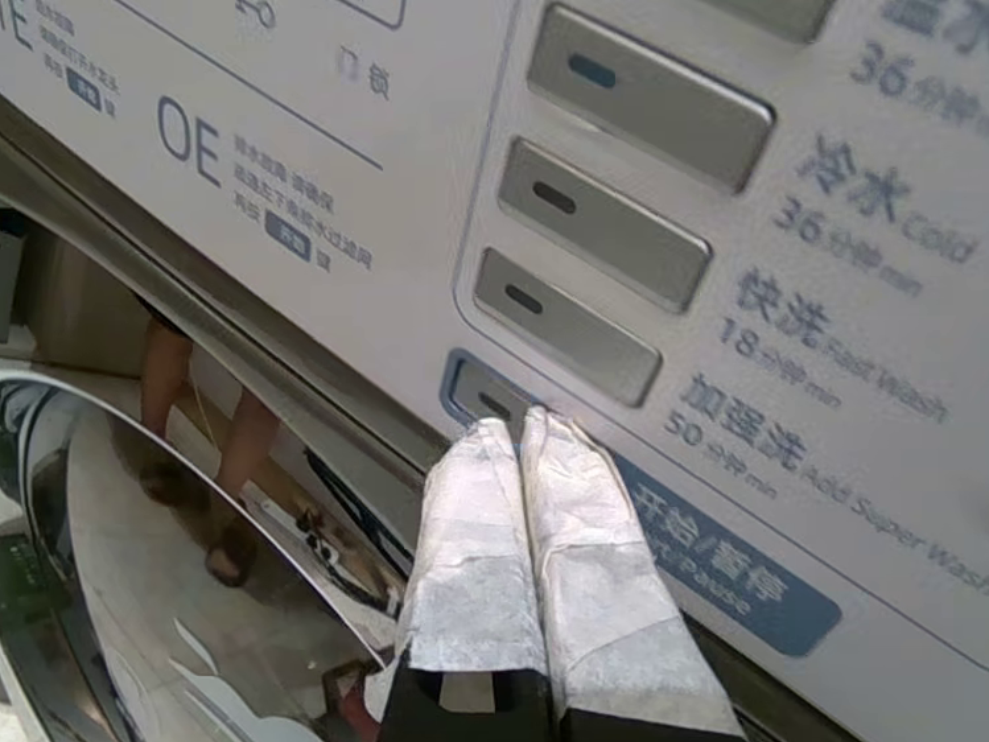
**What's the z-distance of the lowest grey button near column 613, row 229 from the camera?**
~108mm.

